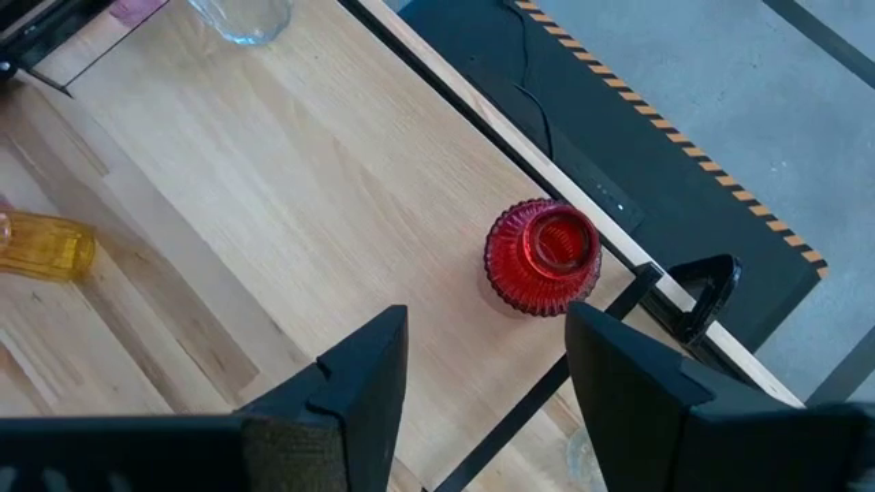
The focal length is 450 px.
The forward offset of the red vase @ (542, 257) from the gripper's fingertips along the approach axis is 7.6 cm.
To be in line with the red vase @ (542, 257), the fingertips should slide 2.9 cm to the right.
